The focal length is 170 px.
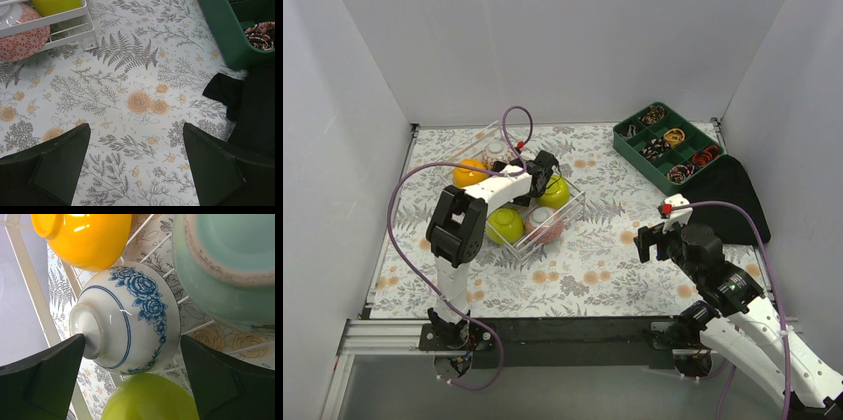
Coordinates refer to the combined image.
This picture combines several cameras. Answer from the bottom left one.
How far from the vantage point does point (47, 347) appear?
0.50m

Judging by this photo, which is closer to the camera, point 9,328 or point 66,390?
point 66,390

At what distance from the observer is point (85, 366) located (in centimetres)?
36.0

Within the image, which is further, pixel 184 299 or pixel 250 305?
pixel 184 299

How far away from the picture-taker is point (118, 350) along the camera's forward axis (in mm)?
129

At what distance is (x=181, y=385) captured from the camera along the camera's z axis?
208mm

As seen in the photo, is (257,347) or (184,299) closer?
(257,347)

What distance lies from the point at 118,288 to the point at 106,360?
0.198ft

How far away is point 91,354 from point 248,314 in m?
0.11

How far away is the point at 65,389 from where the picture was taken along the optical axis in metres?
0.11

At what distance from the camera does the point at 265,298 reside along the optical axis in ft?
0.21

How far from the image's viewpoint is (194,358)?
0.389 ft

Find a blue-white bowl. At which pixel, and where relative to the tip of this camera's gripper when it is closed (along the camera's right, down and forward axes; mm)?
(129, 317), offset (-2, -19, -25)

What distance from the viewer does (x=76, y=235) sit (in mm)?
147

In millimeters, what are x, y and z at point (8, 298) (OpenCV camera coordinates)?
(-294, -47, 391)

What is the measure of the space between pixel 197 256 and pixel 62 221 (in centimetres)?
12.8

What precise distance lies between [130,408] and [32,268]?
0.20 metres

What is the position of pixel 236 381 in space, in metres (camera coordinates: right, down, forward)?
(0.043, 0.027, 0.071)
